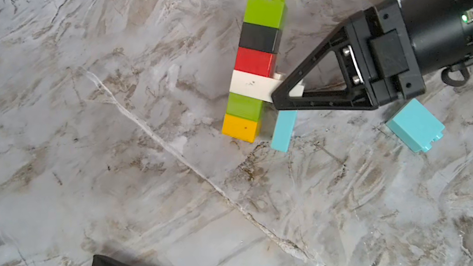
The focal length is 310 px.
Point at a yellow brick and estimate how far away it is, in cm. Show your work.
Position in the image: (241, 129)
Opposite edges: (223, 123), (257, 133)
Size in the image = √((257 − 223)² + (133 − 123)²) = 35 px
True size ≈ 3.4 cm
Depth = focal length × true size ÷ size in the image = 310 × 3.4 ÷ 35 = 30.1 cm
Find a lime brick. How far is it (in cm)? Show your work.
Position in the image: (265, 11)
Opposite edges: (247, 5), (285, 13)
Size in the image = √((285 − 247)² + (13 − 5)²) = 39 px
True size ≈ 3.6 cm
Depth = focal length × true size ÷ size in the image = 310 × 3.6 ÷ 39 = 28.6 cm
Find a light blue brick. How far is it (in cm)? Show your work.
Position in the image: (414, 125)
Opposite edges: (402, 141), (431, 113)
Size in the image = √((431 − 402)² + (141 − 113)²) = 40 px
True size ≈ 3.8 cm
Depth = focal length × true size ÷ size in the image = 310 × 3.8 ÷ 40 = 29.4 cm
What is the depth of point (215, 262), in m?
0.30
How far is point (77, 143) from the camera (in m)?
0.34
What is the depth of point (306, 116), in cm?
32.9
